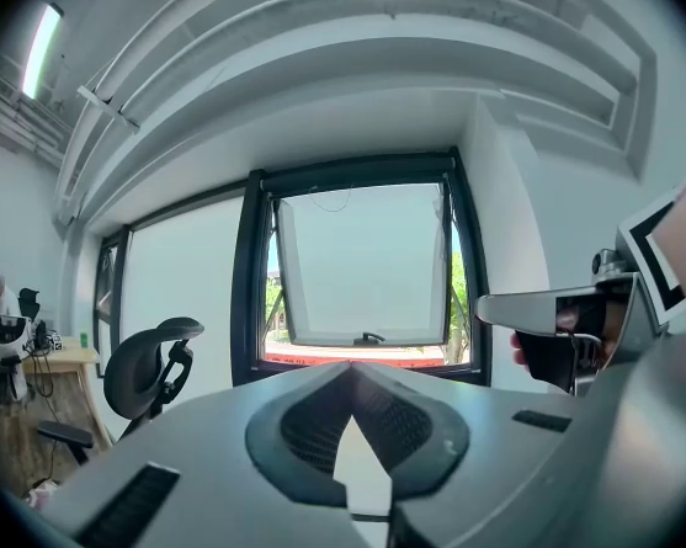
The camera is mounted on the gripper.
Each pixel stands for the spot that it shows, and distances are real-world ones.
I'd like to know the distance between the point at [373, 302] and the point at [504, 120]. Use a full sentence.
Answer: The distance separating the point at [373, 302] and the point at [504, 120] is roughly 33.7 inches.
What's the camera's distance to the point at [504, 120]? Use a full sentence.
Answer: The point at [504, 120] lies at roughly 12.3 inches from the camera.
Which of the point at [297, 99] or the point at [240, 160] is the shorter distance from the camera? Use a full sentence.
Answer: Between the point at [297, 99] and the point at [240, 160], the lens is nearest to the point at [297, 99].
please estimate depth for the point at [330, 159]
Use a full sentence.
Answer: The camera sees the point at [330, 159] at a depth of 29.1 inches.
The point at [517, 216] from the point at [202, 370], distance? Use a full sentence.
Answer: As the crow flies, the point at [517, 216] to the point at [202, 370] is 63.1 inches.
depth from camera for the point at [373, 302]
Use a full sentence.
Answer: The camera's distance to the point at [373, 302] comes out to 34.7 inches.
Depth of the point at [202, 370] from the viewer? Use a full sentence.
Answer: The point at [202, 370] appears at a camera distance of 36.5 inches.
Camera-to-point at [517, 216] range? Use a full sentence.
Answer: The distance between the lens and the point at [517, 216] is 13.7 inches.
